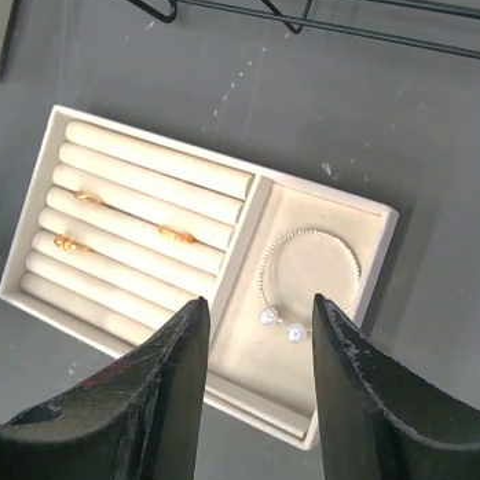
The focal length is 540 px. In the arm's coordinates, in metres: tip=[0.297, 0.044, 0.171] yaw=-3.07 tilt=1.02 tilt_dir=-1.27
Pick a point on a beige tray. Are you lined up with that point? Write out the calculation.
Beige tray: pixel (260, 381)
Where the gripper would land if it went straight down: (357, 303)
Offset right in the picture ≈ -0.060 m
Offset up in the picture ≈ -0.046 m
Picture right, in the arm's axes = (cos(yaw), sin(yaw)) = (cos(-3.07), sin(-3.07)) = (-0.997, -0.072)
Picture up, in the arm's axes = (-sin(yaw), cos(yaw)) = (0.072, -0.997)
Move = offset right × picture right + offset up × picture up = -0.060 × (-0.997, -0.072) + (-0.046) × (0.072, -0.997) = (0.057, 0.050) m
Target = tip + move = (0.297, 0.044) + (0.057, 0.050) = (0.354, 0.094) m
Length of the move = √(0.057² + 0.050²) = 0.076 m
Lined up (within 0.02 m)? 0.076 ≥ 0.02, so no
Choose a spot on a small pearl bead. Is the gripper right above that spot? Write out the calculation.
Small pearl bead: pixel (296, 330)
Where the gripper would land if it went straight down: (357, 303)
Offset right in the picture ≈ -0.037 m
Offset up in the picture ≈ -0.016 m
Picture right, in the arm's axes = (cos(yaw), sin(yaw)) = (cos(-3.07), sin(-3.07)) = (-0.997, -0.072)
Picture up, in the arm's axes = (-sin(yaw), cos(yaw)) = (0.072, -0.997)
Move = offset right × picture right + offset up × picture up = -0.037 × (-0.997, -0.072) + (-0.016) × (0.072, -0.997) = (0.036, 0.019) m
Target = tip + move = (0.297, 0.044) + (0.036, 0.019) = (0.333, 0.063) m
Length of the move = √(0.036² + 0.019²) = 0.041 m
Lined up (within 0.02 m)? 0.041 ≥ 0.02, so no
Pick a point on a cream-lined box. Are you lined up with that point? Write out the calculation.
Cream-lined box: pixel (113, 182)
Where the gripper would land if it went straight down: (357, 303)
Offset right in the picture ≈ -0.156 m
Offset up in the picture ≈ 0.075 m
Picture right, in the arm's axes = (cos(yaw), sin(yaw)) = (cos(-3.07), sin(-3.07)) = (-0.997, -0.072)
Picture up, in the arm's axes = (-sin(yaw), cos(yaw)) = (0.072, -0.997)
Move = offset right × picture right + offset up × picture up = -0.156 × (-0.997, -0.072) + 0.075 × (0.072, -0.997) = (0.161, -0.064) m
Target = tip + move = (0.297, 0.044) + (0.161, -0.064) = (0.458, -0.020) m
Length of the move = √(0.161² + (-0.064)²) = 0.173 m
Lined up (within 0.02 m)? 0.173 ≥ 0.02, so no
